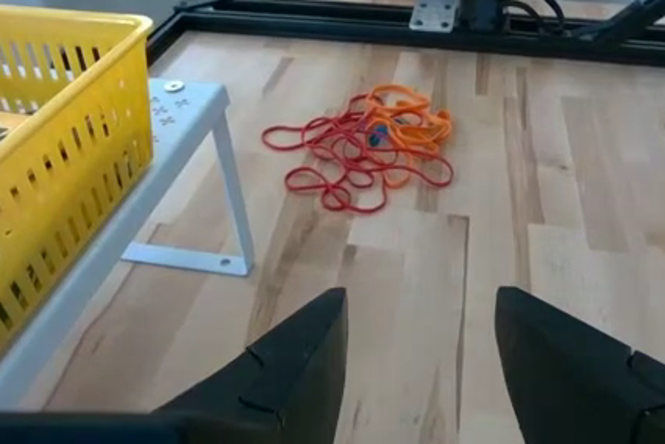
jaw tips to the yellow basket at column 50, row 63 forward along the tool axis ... 4 inches
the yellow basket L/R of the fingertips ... left
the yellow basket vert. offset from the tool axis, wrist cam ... 2 inches up
